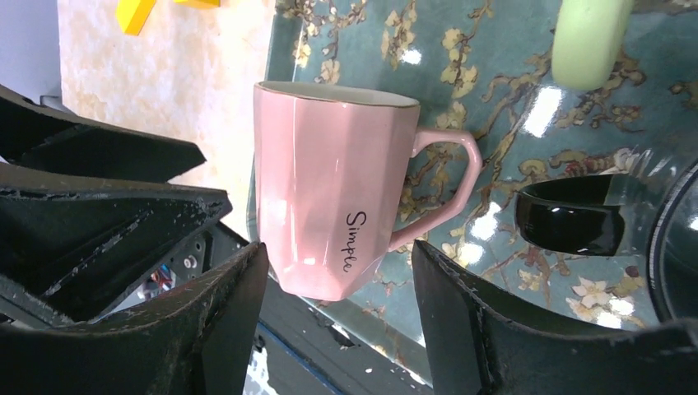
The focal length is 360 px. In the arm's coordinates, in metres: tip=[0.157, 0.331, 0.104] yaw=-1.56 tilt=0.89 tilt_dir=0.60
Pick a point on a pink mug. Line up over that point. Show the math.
Pink mug: at (340, 137)
Going straight down, the gripper lands at: (376, 233)
Error right in the image ≈ -0.005 m
Error up in the image ≈ 0.046 m
Image right, in the arm's axes = (cos(yaw), sin(yaw)) = (cos(-1.56), sin(-1.56)) = (0.011, -1.000)
Image up, in the arm's axes = (-sin(yaw), cos(yaw)) = (1.000, 0.011)
Move = error right × image right + error up × image up = -0.005 × (0.011, -1.000) + 0.046 × (1.000, 0.011) = (0.046, 0.006) m
New position = tip + move = (0.157, 0.331) + (0.046, 0.006) = (0.203, 0.337) m
Length of the move = √(0.046² + 0.006²) = 0.046 m
Lined up already (within 0.02 m)? 0.046 ≥ 0.02, so no
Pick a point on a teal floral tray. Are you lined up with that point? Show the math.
Teal floral tray: at (452, 53)
Going straight down, the gripper lands at: (376, 233)
Error right in the image ≈ 0.017 m
Error up in the image ≈ 0.092 m
Image right, in the arm's axes = (cos(yaw), sin(yaw)) = (cos(-1.56), sin(-1.56)) = (0.011, -1.000)
Image up, in the arm's axes = (-sin(yaw), cos(yaw)) = (1.000, 0.011)
Move = error right × image right + error up × image up = 0.017 × (0.011, -1.000) + 0.092 × (1.000, 0.011) = (0.092, -0.016) m
New position = tip + move = (0.157, 0.331) + (0.092, -0.016) = (0.249, 0.315) m
Length of the move = √(0.092² + (-0.016)²) = 0.093 m
Lined up (within 0.02 m)? 0.093 ≥ 0.02, so no
